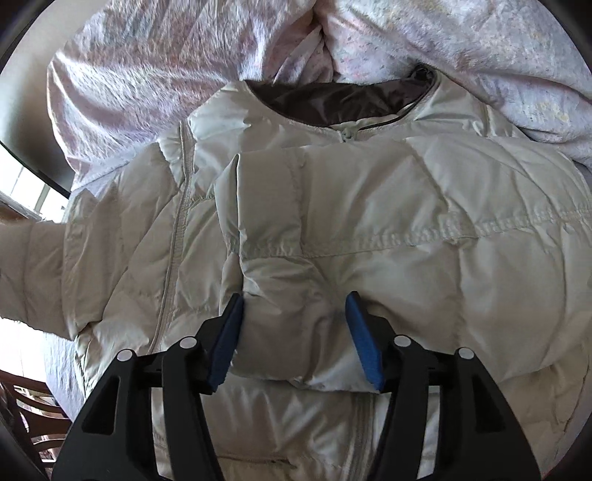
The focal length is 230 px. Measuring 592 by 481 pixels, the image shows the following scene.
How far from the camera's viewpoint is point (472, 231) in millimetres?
115

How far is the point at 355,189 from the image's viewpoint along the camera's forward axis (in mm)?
141

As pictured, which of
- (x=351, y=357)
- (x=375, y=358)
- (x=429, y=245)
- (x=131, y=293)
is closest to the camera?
(x=375, y=358)

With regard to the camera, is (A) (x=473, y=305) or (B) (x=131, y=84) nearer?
(A) (x=473, y=305)

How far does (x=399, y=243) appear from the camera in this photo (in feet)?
0.417

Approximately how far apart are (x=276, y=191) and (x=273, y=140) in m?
0.082

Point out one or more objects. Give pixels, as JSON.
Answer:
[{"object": "rumpled quilt", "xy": [166, 55]}]

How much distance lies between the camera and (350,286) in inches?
4.80

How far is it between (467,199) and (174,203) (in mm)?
254

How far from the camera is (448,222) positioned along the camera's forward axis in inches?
4.84

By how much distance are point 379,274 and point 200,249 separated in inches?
5.26

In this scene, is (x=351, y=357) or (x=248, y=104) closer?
(x=351, y=357)

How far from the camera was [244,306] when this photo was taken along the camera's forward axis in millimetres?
111

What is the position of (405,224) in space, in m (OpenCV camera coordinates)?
(0.070, -0.011, 0.130)

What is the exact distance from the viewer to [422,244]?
0.402ft

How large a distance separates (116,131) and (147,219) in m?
0.186

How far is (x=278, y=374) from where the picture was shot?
9.8 centimetres

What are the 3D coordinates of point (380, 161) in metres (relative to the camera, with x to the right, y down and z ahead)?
(0.062, -0.058, 0.148)
